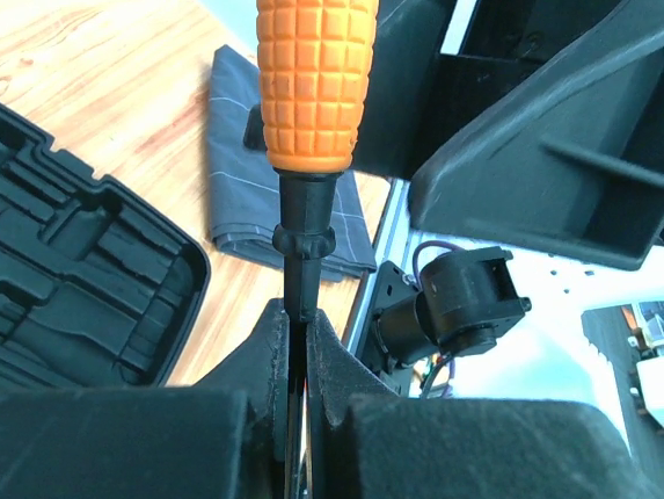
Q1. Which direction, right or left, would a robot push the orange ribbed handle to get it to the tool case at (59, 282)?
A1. Left

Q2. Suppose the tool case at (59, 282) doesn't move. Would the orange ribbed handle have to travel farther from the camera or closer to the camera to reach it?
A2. Farther

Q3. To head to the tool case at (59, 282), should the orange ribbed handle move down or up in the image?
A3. Down

